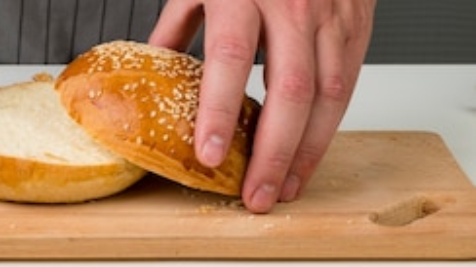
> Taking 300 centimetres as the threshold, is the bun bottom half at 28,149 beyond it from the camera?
No
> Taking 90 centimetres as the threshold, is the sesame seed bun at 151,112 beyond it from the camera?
Yes
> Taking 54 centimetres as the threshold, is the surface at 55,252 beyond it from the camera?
Yes
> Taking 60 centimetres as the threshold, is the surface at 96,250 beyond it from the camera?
Yes
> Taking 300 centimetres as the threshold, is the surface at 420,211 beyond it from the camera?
No
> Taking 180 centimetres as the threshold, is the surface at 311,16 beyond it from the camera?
No
